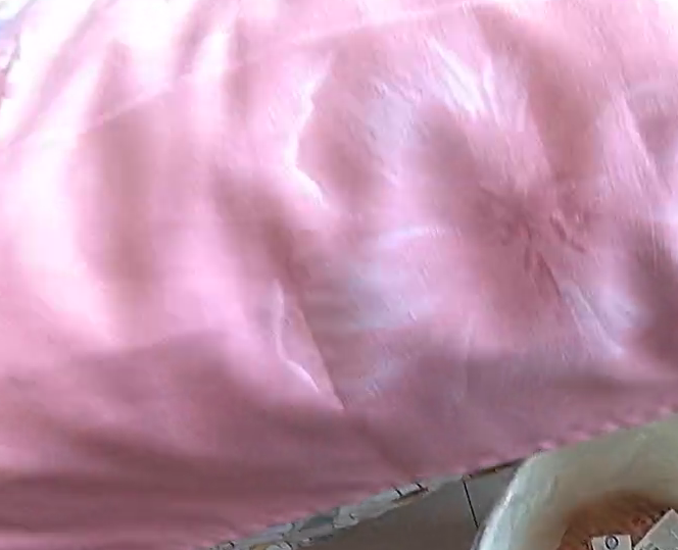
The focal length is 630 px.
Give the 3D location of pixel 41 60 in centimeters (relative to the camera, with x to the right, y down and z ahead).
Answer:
(-12.9, -9.4, 23.2)

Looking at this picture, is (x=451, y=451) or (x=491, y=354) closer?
(x=491, y=354)

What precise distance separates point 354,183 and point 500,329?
2.34 inches

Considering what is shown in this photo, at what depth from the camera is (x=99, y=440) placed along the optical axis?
19.1 centimetres

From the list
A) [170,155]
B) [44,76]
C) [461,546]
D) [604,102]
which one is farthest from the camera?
[461,546]

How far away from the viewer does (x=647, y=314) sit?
17.8 cm

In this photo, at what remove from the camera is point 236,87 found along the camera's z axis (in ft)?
0.590

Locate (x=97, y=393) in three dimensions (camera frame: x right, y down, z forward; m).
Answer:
(-0.077, 0.032, 0.183)

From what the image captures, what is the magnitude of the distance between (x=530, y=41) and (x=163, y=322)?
0.420ft

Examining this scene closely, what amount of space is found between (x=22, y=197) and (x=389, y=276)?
128 mm

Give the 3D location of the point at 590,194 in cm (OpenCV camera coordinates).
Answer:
(6.7, -2.4, 16.0)

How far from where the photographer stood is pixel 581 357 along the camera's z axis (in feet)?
0.611

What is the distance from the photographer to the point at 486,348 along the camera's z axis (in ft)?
0.587

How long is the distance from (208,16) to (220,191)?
0.071 m

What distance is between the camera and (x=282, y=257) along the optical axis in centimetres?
17.4

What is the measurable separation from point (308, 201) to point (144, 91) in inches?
2.86

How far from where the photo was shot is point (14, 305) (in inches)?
7.22

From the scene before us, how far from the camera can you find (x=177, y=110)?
184 mm

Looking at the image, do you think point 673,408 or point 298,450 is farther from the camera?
point 673,408

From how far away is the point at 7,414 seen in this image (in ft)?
0.610

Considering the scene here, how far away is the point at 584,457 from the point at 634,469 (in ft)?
0.281

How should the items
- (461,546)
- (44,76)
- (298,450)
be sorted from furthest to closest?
(461,546), (44,76), (298,450)

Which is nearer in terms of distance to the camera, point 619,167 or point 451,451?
point 619,167
